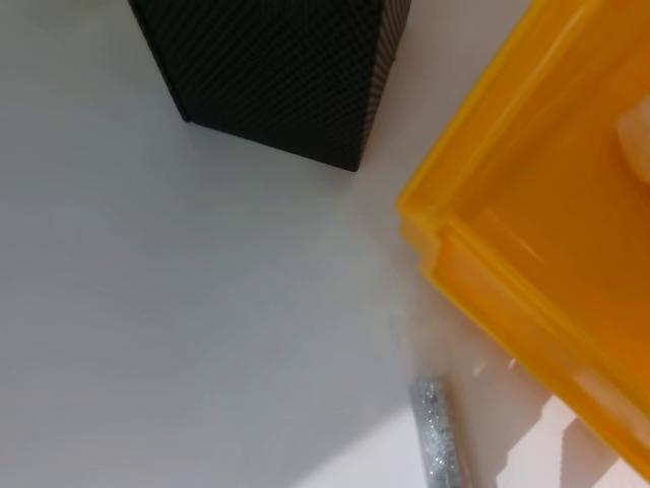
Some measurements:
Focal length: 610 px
Checking: how far is the orange trash can at (527, 233) from my camera right now? Round it. Reply in plain English.
Answer: The camera is 9 inches from the orange trash can at (527, 233).
How far away does the silver art knife at (441, 433) sit from the point where this was shot? Round it. Reply in plain English.
Answer: It's roughly 8 inches from the lens.
How far into the scene is the spot at (602, 72), counting from the camera? Round it. Reply in plain English.
Answer: That's 9 inches.
Which of the two, the spot at (124, 403) or the spot at (423, 236), is further from the camera? Reply in plain English.
Answer: The spot at (124, 403) sits farther back.
For this photo, is the spot at (237, 372) or the spot at (458, 242) closer to the camera? Reply in plain English.
Answer: Should be the spot at (458, 242).
what is distance of the spot at (247, 154) to the camera
Round it. Reply in plain English.
Answer: 9 inches, roughly.
How long would a straight line from the spot at (458, 242) to the silver art knife at (441, 433) be? Round it. Reply in plain English.
Answer: Best guess: 3 inches.
Q: distance between the orange trash can at (527, 233) and the spot at (124, 403)? Round it. Reply in plain English.
Answer: roughly 6 inches
